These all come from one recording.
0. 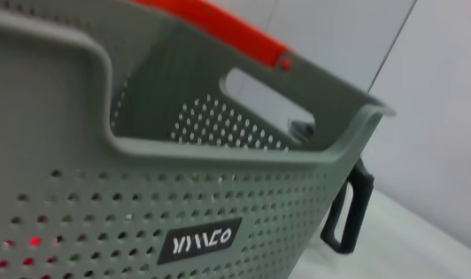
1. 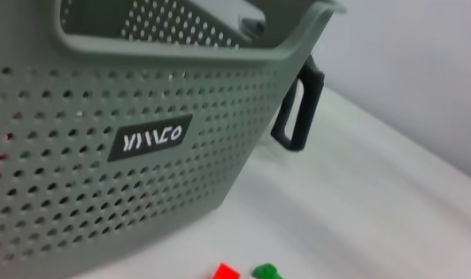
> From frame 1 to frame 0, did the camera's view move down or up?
up
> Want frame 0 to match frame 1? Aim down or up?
down
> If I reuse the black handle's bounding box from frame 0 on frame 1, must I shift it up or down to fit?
up
